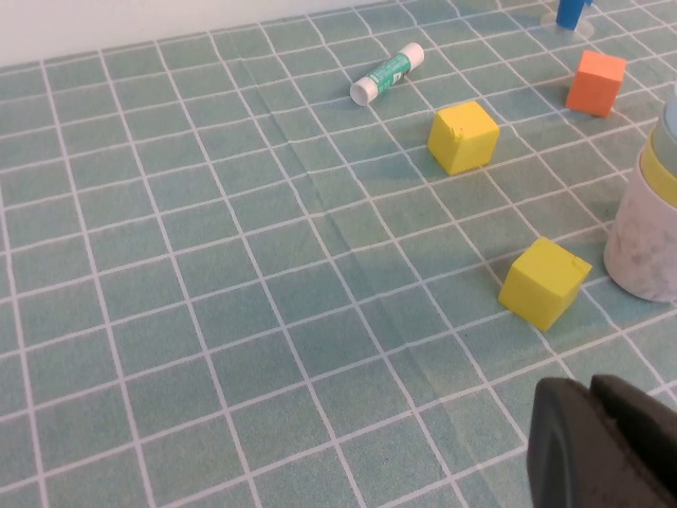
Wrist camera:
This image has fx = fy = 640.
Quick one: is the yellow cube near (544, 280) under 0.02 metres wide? No
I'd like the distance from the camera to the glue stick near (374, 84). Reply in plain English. 0.524 metres from the camera.
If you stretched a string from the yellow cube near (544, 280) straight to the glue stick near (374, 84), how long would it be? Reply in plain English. That's roughly 0.234 metres.
